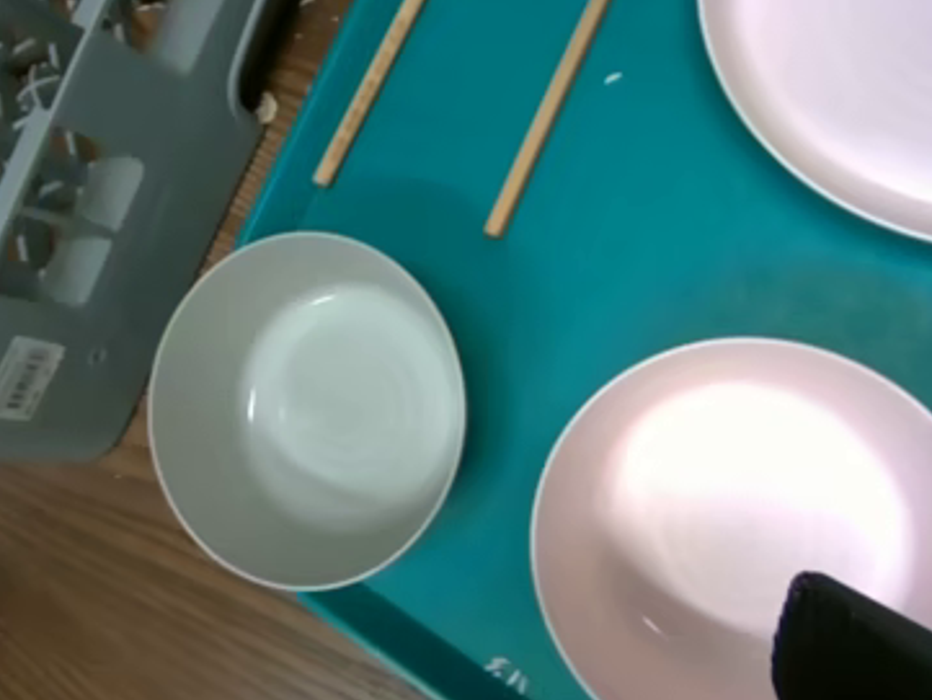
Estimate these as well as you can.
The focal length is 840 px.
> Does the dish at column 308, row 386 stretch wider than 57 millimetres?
Yes.
